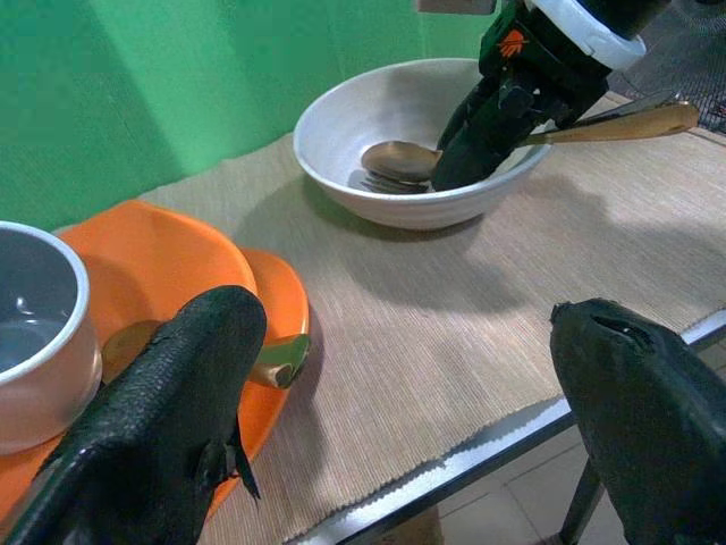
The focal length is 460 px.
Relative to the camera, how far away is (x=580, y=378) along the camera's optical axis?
87 mm

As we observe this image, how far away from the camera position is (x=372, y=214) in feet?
0.856

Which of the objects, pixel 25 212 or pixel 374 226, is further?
pixel 25 212

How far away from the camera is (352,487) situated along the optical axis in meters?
0.188

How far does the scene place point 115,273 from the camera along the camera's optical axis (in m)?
0.257

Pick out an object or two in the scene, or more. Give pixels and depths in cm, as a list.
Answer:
- woven mat (432, 305): 24.4 cm

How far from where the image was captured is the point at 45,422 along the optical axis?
0.193 metres

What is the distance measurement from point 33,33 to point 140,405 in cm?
35.2

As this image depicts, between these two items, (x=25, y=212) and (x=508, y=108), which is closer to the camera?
(x=508, y=108)

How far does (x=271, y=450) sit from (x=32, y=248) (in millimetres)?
137

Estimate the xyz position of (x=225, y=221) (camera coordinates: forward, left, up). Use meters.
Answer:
(0.340, 0.104, 0.037)

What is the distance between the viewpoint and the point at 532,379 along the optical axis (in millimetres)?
204

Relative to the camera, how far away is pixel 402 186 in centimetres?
31.0

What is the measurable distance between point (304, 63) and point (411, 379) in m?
0.283

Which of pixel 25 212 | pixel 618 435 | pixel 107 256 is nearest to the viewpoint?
pixel 618 435

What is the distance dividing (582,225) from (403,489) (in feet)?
0.580

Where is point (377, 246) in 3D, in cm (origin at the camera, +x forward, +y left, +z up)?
(28.6, -0.7, 1.6)

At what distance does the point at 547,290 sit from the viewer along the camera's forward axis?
0.778ft
